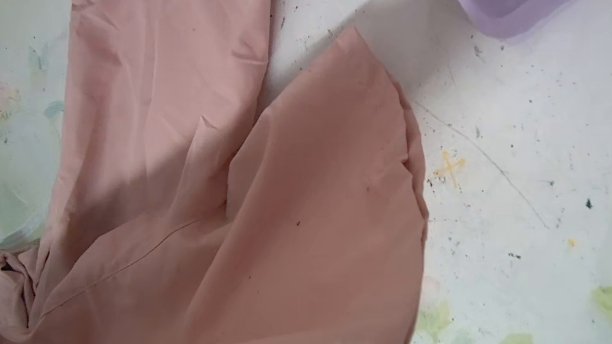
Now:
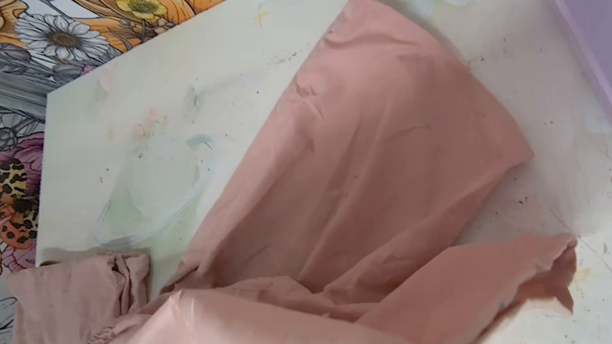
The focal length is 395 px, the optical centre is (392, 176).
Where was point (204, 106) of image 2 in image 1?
[50, 68]
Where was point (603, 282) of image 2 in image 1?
[480, 170]
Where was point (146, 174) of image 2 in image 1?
[17, 159]
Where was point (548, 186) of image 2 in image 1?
[410, 74]
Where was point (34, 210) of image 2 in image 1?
out of view
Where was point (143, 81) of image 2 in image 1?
out of view
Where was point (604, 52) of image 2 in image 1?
out of view
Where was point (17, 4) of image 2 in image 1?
out of view
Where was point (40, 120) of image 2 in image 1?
out of view
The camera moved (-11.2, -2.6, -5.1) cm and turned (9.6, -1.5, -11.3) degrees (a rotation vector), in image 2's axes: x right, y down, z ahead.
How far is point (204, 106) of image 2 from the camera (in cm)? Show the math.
Match in image 1: (50, 68)
Lens distortion: small
Corrected for the turn = (50, 68) rotated by (-9.6, 1.5, 11.3) degrees = (101, 79)
Disparity in x = 101 - 204 = -103 px
Pixels from centre = 101 - 392 = -291 px
Depth = (focal length * move right - pixels from centre * move ahead) / disparity = (395 * (-11.2) - (-291) * (-5.1)) / (-103) = (-4424 - 1484.1) / (-103) = -5908.1 / (-103) = 57.4 cm
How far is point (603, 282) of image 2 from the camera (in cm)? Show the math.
Match in image 1: (480, 170)
Lens distortion: small, but non-square pixels can throw off triangulation
Estimated depth ≈ 33.2 cm
